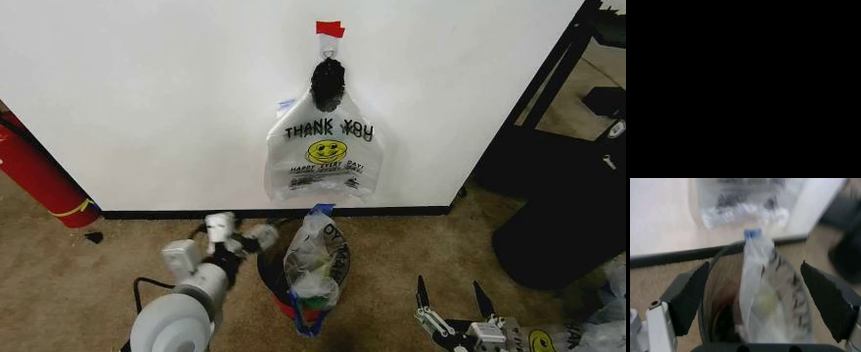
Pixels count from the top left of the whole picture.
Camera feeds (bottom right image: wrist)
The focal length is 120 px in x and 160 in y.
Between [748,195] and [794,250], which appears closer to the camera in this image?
[748,195]

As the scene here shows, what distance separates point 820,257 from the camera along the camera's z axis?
2.344 ft

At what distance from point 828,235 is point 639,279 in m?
1.064

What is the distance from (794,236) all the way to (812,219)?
4.60 inches

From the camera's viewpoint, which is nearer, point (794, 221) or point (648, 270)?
point (648, 270)

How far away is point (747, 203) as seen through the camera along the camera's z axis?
39.4 centimetres

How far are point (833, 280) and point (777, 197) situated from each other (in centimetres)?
36.8

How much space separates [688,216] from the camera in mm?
375

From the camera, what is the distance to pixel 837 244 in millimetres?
730

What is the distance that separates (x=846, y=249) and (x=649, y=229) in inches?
36.87

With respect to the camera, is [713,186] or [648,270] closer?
[713,186]

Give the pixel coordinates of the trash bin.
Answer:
(717,297)

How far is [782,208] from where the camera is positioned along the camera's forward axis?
0.422 metres

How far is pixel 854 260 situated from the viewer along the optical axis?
657 mm

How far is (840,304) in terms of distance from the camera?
0.077 m

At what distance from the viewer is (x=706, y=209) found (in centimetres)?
31.8

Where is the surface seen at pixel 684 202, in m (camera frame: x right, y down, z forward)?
(-0.180, -0.138, 0.345)

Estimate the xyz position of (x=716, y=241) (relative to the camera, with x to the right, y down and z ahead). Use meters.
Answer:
(-0.120, -0.074, 0.491)
